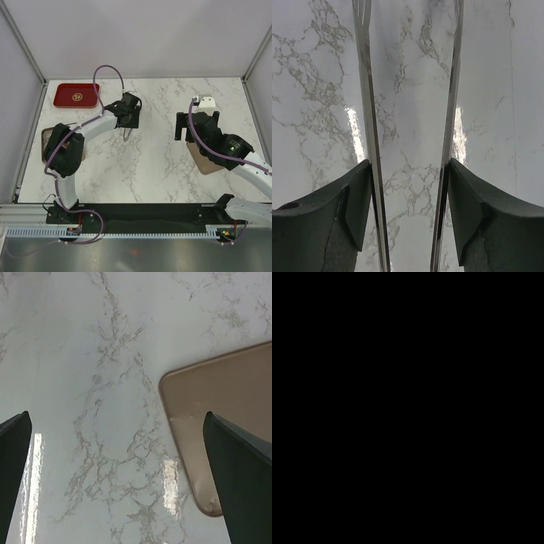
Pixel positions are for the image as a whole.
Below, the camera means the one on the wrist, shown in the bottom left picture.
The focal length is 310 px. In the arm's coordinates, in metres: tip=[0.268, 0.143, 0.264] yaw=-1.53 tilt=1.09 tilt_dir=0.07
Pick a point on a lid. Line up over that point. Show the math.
Lid: pixel (248, 411)
Spot straight below the gripper: (129, 439)
Offset right in the picture ~ 0.153 m
Offset up in the picture ~ 0.034 m
Picture right, in the arm's axes = (cos(yaw), sin(yaw)) = (cos(-1.53), sin(-1.53)) = (0.041, -0.999)
Picture up, in the arm's axes = (-sin(yaw), cos(yaw)) = (0.999, 0.041)
Move = offset right * picture right + offset up * picture up = 0.153 * (0.041, -0.999) + 0.034 * (0.999, 0.041) = (0.040, -0.151) m
Target = tip + move = (0.268, 0.143) + (0.040, -0.151) = (0.308, -0.008) m
Length of the move = sqrt(0.040**2 + (-0.151)**2) = 0.156 m
Lined up already (within 0.02 m)? 0.156 >= 0.02, so no
